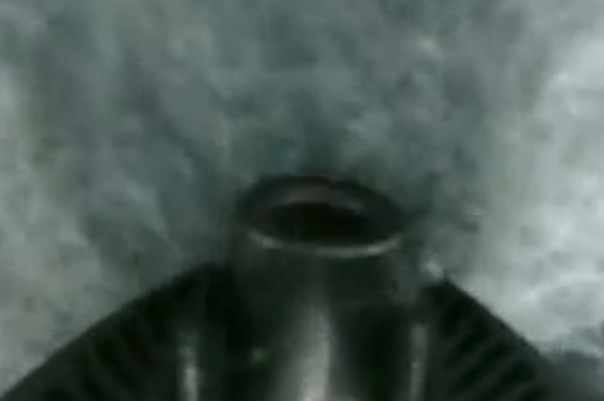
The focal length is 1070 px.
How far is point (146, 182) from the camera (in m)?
0.113
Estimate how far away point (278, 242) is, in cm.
10.0
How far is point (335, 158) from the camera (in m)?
0.112
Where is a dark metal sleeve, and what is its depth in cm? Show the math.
Position in the image: (297, 399)
Edge pixels: (225, 343), (401, 366)
Apparent span = √((401 - 225)² + (366 - 343)²) = 177 px
Physical span ≈ 1.8 cm
Distance = focal length · physical span / apparent span = 1070 · 1.8 / 177 = 10.9 cm
